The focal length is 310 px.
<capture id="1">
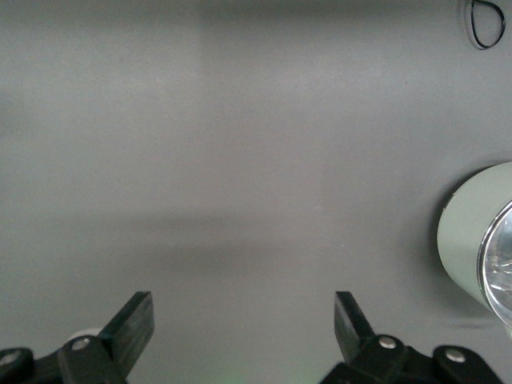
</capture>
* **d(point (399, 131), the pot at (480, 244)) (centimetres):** 21.0
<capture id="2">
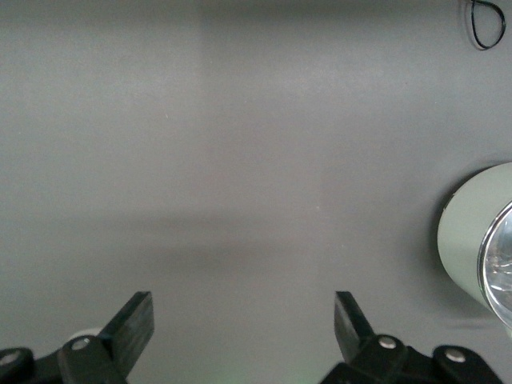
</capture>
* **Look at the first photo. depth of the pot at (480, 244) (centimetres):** 42.3
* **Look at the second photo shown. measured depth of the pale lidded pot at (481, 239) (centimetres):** 42.4
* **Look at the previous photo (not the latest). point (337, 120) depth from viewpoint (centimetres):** 52.0
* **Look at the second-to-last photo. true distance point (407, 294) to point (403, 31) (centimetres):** 45.8
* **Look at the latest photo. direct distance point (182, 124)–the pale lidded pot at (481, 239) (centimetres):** 48.8
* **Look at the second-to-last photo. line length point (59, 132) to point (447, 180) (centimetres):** 68.8
